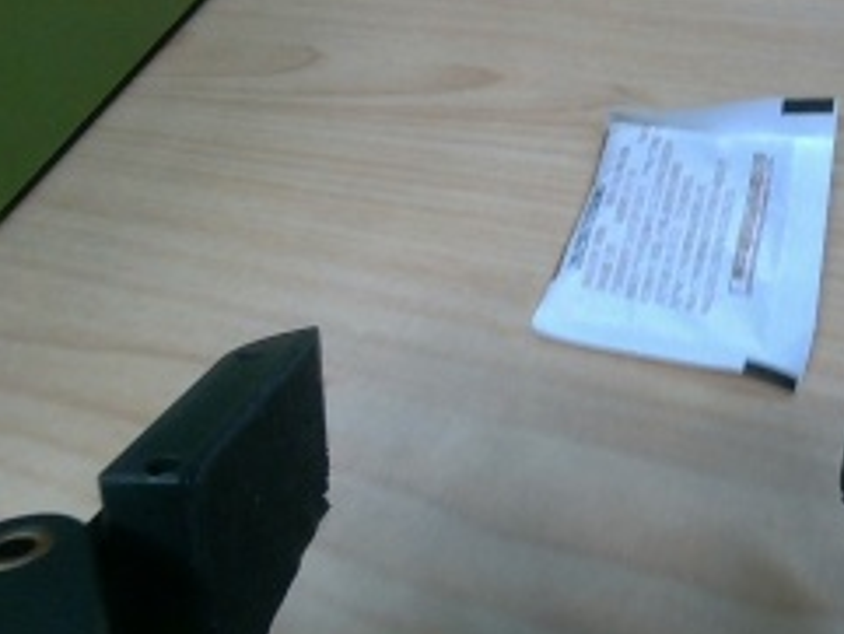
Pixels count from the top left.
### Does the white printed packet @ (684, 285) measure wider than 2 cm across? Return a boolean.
true

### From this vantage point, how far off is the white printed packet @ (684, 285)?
The depth of the white printed packet @ (684, 285) is 14.3 cm.

